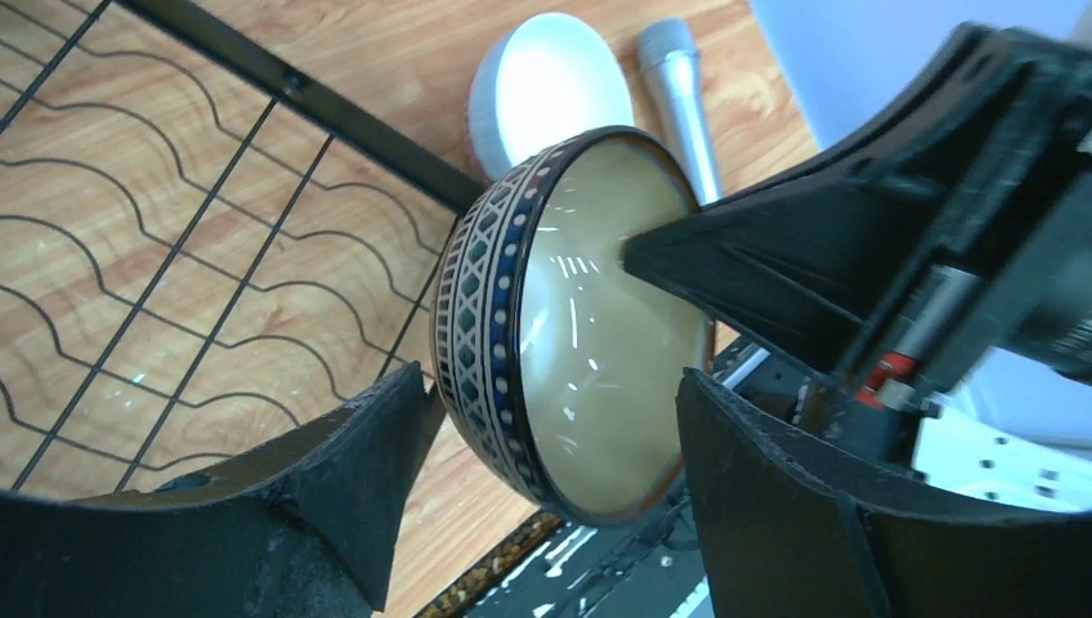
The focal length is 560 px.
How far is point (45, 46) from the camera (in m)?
0.28
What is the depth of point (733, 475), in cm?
10.3
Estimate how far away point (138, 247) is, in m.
0.30
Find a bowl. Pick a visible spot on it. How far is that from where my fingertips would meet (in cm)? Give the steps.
Where the fingertips would meet: pixel (550, 380), depth ≈ 14.9 cm
Bowl: pixel (567, 341), depth ≈ 19.3 cm
Ahead = object depth - fingertip depth = 19.3 - 14.9 = 4.4 cm
Right of the fingertips ≈ 0.5 cm
Down from the fingertips ≈ -0.8 cm
Total distance = √(ahead² + right² + down²) = √(4.4² + 0.5² + (-0.8)²) = 4.5 cm
